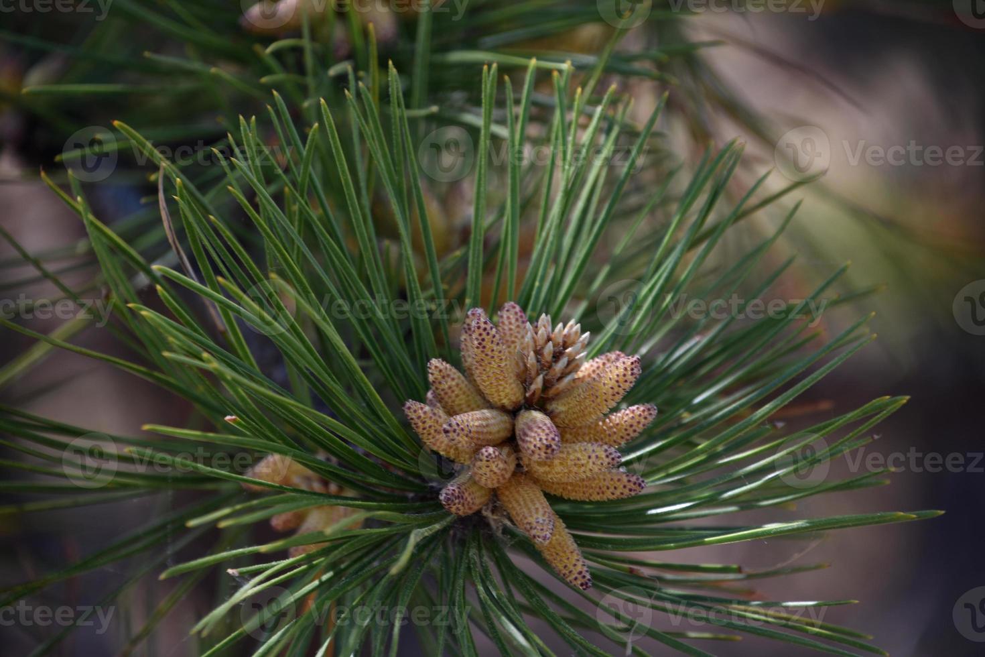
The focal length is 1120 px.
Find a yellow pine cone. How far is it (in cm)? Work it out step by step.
Pixel: (532, 426)
Edge pixels: (470, 312), (591, 583)
Size in pixels = sqrt((591 - 470)^2 + (583 - 312)^2) = 297 px
Real size ≈ 6.0 cm
Depth = focal length * real size / size in pixels = 1120 * 6.0 / 297 = 22.6 cm
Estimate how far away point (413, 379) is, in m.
0.242
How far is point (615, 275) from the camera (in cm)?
29.2
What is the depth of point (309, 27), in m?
0.298
